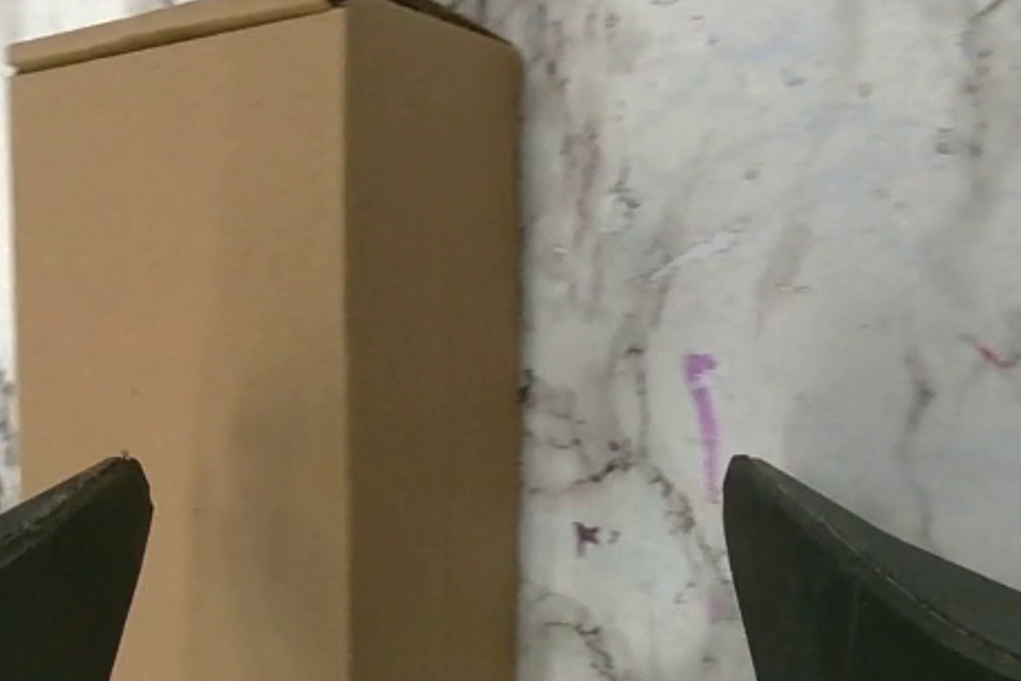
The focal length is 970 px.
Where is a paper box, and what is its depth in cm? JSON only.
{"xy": [260, 370], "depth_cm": 16.0}
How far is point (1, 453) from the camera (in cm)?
29.6
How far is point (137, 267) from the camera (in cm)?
17.5
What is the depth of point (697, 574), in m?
0.175
